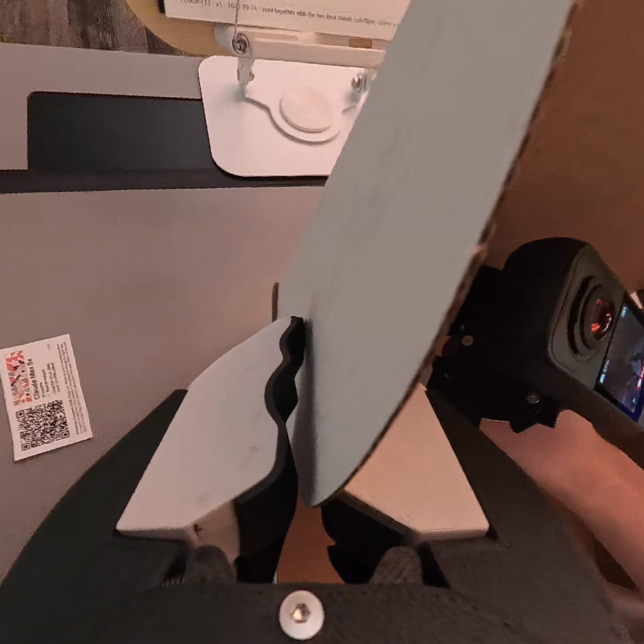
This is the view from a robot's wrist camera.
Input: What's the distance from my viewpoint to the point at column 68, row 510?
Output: 0.063m
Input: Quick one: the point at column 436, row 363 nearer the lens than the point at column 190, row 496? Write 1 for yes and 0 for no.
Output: 0
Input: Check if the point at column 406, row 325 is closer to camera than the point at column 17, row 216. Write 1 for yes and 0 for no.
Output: 1
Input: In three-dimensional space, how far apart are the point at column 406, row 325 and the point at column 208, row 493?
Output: 0.048m
